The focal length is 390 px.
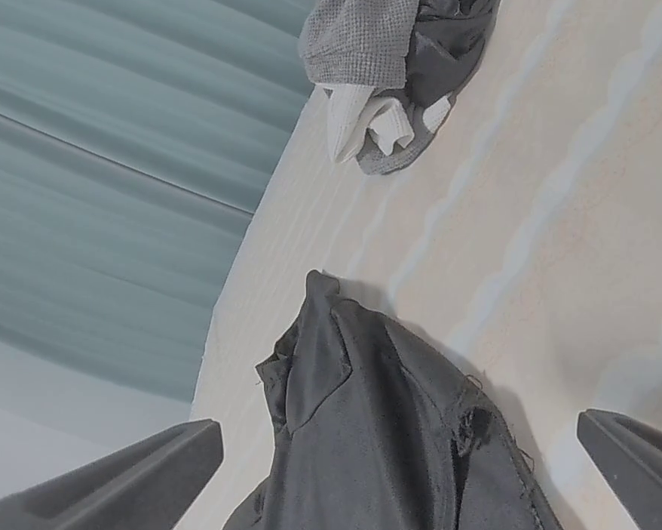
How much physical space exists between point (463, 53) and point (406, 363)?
0.207 m

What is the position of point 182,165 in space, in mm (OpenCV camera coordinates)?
(-653, -416, 1631)

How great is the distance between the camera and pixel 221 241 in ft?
6.093

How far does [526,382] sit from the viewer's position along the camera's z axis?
135mm

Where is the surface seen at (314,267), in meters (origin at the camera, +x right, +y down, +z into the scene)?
(-0.020, 0.003, 0.455)

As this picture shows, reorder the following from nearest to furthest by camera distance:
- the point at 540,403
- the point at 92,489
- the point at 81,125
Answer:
the point at 92,489 < the point at 540,403 < the point at 81,125

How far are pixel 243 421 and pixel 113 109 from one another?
148.0 cm

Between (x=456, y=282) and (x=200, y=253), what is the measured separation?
6.025 ft

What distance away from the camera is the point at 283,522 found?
0.288 m

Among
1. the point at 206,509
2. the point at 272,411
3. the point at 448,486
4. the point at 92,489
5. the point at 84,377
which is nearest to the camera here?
the point at 92,489

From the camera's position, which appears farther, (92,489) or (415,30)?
(415,30)

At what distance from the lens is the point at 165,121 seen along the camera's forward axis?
152.0cm

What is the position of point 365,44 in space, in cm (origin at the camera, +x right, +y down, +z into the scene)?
(2.0, -14.3, 23.1)

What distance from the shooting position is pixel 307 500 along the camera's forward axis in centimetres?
25.9

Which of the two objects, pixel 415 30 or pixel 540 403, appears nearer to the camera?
pixel 540 403

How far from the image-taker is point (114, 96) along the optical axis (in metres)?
1.437

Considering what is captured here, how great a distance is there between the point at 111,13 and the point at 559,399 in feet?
5.848

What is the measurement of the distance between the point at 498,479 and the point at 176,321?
87.91 inches

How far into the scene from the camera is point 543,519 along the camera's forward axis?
10.3cm

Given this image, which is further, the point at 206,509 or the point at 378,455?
the point at 206,509

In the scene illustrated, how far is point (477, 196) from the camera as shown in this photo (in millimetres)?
199

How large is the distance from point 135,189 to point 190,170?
0.284m

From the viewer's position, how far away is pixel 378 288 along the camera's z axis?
279 millimetres
